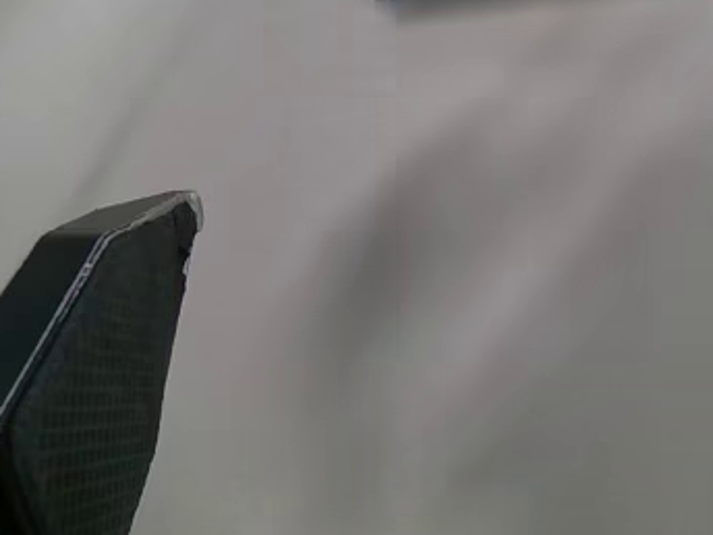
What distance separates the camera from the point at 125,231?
8.2cm

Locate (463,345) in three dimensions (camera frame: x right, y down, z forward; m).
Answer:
(0.021, 0.015, 0.157)

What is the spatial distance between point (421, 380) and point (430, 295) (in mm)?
17

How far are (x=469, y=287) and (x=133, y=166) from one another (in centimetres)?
9.7

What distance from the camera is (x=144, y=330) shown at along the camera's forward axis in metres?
0.085

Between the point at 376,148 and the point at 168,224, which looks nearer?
the point at 168,224

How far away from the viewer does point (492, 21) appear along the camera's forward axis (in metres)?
0.179

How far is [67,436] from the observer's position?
2.72 inches

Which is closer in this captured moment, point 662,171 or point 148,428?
point 148,428

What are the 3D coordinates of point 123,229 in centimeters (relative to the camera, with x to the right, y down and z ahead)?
(-2.3, -0.4, 8.2)

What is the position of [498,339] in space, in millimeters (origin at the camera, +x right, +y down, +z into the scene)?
(27, 13, 155)

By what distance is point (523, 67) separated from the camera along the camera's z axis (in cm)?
17.1

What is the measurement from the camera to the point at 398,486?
5.95 inches

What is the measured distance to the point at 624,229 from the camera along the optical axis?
151 millimetres

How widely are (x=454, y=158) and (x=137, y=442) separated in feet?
0.347

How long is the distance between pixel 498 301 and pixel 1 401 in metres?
0.110

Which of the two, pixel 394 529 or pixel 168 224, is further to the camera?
pixel 394 529

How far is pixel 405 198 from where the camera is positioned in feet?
0.570

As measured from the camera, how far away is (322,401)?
16.3cm
